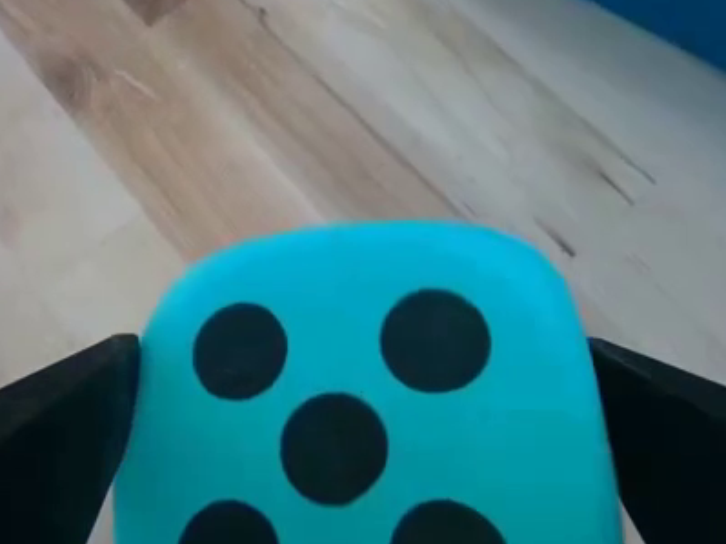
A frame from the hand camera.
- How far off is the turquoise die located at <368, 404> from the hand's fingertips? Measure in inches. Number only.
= 0.6
